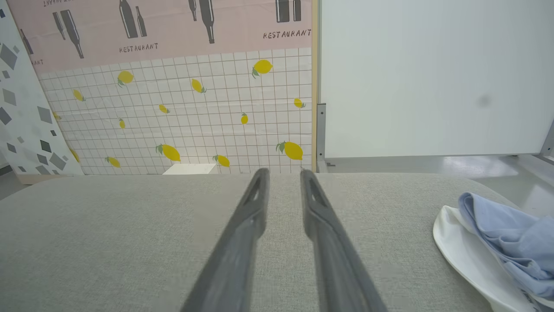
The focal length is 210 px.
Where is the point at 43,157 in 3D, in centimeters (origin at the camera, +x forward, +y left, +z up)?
(113.4, 131.1, -0.9)

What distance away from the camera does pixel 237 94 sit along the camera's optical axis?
87.0cm

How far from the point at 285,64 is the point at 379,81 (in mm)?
445

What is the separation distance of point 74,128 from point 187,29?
2.585 ft

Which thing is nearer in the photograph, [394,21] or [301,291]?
[301,291]

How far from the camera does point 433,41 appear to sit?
856mm

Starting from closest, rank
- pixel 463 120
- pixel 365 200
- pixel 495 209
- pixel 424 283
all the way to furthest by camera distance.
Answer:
pixel 424 283, pixel 495 209, pixel 365 200, pixel 463 120

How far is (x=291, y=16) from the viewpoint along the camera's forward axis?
736mm

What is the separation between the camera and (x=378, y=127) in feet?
3.382

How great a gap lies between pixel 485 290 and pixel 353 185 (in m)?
0.227

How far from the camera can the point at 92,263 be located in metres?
0.262

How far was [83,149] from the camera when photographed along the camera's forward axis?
3.530ft

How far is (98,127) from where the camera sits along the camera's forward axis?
100.5cm

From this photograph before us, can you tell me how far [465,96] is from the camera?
93.0 cm

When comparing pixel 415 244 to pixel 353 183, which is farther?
pixel 353 183

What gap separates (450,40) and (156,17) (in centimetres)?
115.5

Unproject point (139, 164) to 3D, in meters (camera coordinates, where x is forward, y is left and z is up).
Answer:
(1.075, 0.706, -0.044)

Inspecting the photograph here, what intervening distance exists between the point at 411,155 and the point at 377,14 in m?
0.671

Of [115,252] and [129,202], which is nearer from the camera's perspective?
[115,252]

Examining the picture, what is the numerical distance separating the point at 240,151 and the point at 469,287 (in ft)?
2.835

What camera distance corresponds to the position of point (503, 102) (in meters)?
0.921

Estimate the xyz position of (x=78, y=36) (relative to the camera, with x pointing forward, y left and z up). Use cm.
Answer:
(81.9, 80.6, 48.1)

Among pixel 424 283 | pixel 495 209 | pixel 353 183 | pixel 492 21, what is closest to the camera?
pixel 424 283
